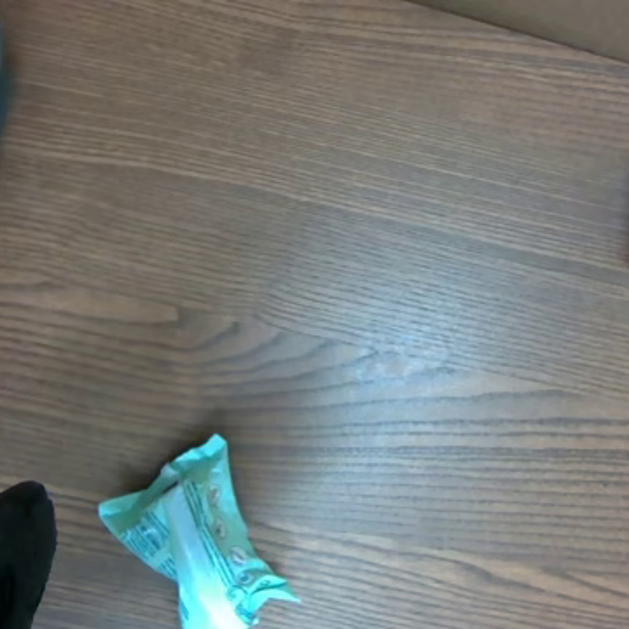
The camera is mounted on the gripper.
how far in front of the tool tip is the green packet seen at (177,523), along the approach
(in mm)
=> roughly 160 mm
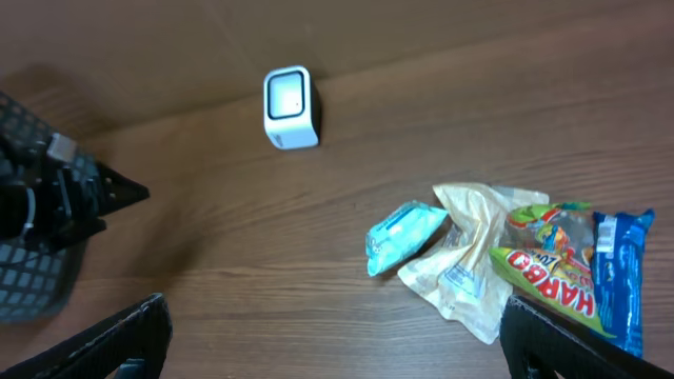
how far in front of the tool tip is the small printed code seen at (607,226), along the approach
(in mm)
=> roughly 269 mm
